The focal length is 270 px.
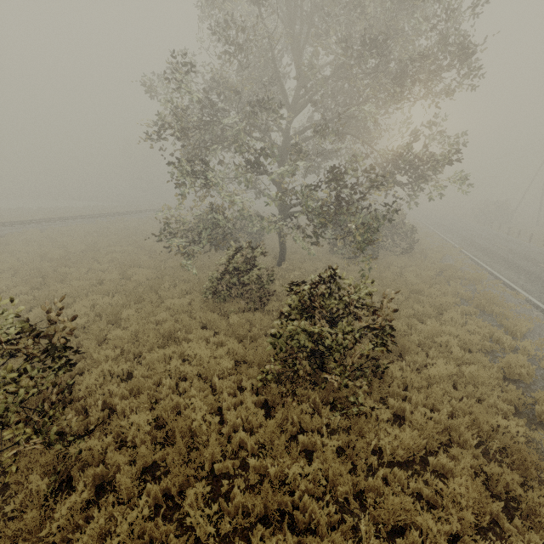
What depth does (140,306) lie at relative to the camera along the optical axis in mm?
10133

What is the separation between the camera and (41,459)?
4.40m

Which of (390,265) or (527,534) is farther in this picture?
(390,265)

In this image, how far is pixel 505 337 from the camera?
892cm

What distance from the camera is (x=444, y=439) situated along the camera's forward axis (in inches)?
213

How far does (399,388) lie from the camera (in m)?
6.83

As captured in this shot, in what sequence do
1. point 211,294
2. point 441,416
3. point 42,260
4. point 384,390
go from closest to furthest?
point 441,416
point 384,390
point 211,294
point 42,260

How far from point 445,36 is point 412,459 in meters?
12.6

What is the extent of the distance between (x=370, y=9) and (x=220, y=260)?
34.0 feet

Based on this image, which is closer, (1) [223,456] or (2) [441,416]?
(1) [223,456]

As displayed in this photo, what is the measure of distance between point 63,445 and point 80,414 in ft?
3.89

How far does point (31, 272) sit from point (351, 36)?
1778 centimetres

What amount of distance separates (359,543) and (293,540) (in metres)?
1.08

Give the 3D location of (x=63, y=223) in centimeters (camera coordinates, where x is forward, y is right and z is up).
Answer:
(2667, -2046, 471)

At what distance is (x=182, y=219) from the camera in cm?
1321

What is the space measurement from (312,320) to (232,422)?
2761mm

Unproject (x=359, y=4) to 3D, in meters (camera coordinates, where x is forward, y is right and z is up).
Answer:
(10.16, 3.29, 9.99)

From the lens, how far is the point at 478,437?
5926 millimetres

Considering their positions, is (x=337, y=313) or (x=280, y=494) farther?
(x=337, y=313)

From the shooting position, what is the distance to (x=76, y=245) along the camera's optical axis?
64.4 feet

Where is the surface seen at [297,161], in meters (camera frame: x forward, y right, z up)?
(11.41, 1.05, 4.65)

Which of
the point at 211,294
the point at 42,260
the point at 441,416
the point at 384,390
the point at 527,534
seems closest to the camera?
the point at 527,534

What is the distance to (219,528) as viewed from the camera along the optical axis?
4.21 meters
